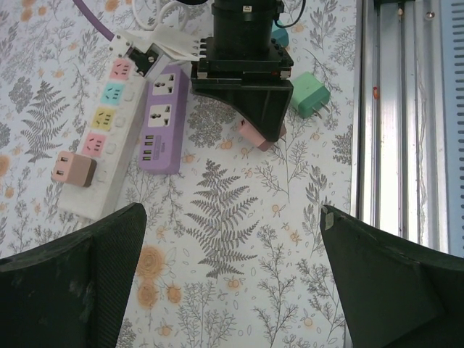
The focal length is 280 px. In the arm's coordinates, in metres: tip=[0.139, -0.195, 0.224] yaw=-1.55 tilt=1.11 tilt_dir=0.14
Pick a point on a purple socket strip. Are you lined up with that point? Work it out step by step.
Purple socket strip: pixel (160, 156)
Going straight down, the gripper lands at: (278, 228)
Offset right in the picture ≈ -0.152 m
Offset up in the picture ≈ 0.097 m
Picture right, in the arm's axes = (cos(yaw), sin(yaw)) = (cos(-1.55), sin(-1.55)) = (0.021, -1.000)
Picture up, in the arm's axes = (-sin(yaw), cos(yaw)) = (1.000, 0.021)
Move = offset right × picture right + offset up × picture up = -0.152 × (0.021, -1.000) + 0.097 × (1.000, 0.021) = (0.094, 0.154) m
Goal = tip + move = (0.139, -0.195) + (0.094, 0.154) = (0.233, -0.041) m
Length of the move = √(0.094² + 0.154²) = 0.180 m
Lined up (within 0.02 m)? 0.180 ≥ 0.02, so no
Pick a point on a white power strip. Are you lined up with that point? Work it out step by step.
White power strip: pixel (109, 141)
Going straight down, the gripper lands at: (278, 228)
Offset right in the picture ≈ -0.236 m
Offset up in the picture ≈ 0.126 m
Picture right, in the arm's axes = (cos(yaw), sin(yaw)) = (cos(-1.55), sin(-1.55)) = (0.021, -1.000)
Picture up, in the arm's axes = (-sin(yaw), cos(yaw)) = (1.000, 0.021)
Move = offset right × picture right + offset up × picture up = -0.236 × (0.021, -1.000) + 0.126 × (1.000, 0.021) = (0.121, 0.239) m
Goal = tip + move = (0.139, -0.195) + (0.121, 0.239) = (0.260, 0.044) m
Length of the move = √(0.121² + 0.239²) = 0.268 m
Lined up (within 0.02 m)? 0.268 ≥ 0.02, so no
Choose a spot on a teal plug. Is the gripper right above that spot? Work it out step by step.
Teal plug: pixel (312, 96)
Going straight down, the gripper lands at: (278, 228)
Offset right in the picture ≈ 0.051 m
Offset up in the picture ≈ 0.162 m
Picture right, in the arm's axes = (cos(yaw), sin(yaw)) = (cos(-1.55), sin(-1.55)) = (0.021, -1.000)
Picture up, in the arm's axes = (-sin(yaw), cos(yaw)) = (1.000, 0.021)
Move = offset right × picture right + offset up × picture up = 0.051 × (0.021, -1.000) + 0.162 × (1.000, 0.021) = (0.163, -0.048) m
Goal = tip + move = (0.139, -0.195) + (0.163, -0.048) = (0.302, -0.243) m
Length of the move = √(0.163² + (-0.048)²) = 0.170 m
Lined up (within 0.02 m)? 0.170 ≥ 0.02, so no
